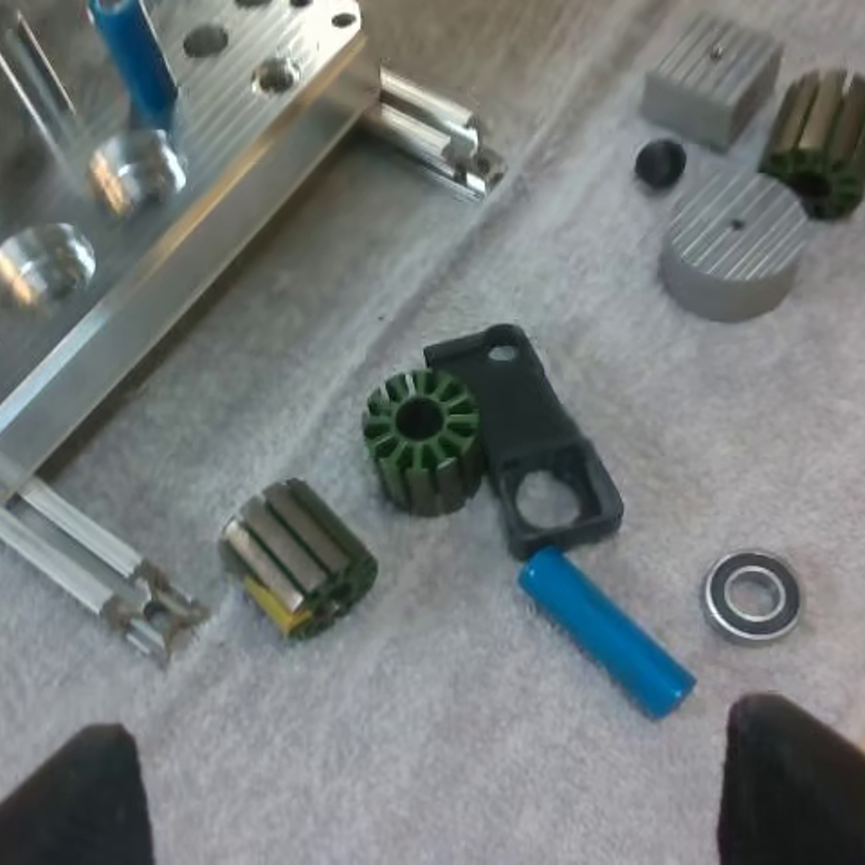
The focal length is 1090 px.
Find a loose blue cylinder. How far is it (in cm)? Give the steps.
Position in the image: (604, 629)
Edges: (527, 561), (679, 704)
Size in pixels = √((679 − 527)² + (704 − 561)²) = 209 px
Physical size ≈ 6.6 cm
Distance = focal length × physical size ÷ size in pixels = 1090 × 6.6 ÷ 209 = 34.4 cm
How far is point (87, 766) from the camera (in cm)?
8.6
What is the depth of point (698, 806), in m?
0.346
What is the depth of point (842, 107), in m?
0.410
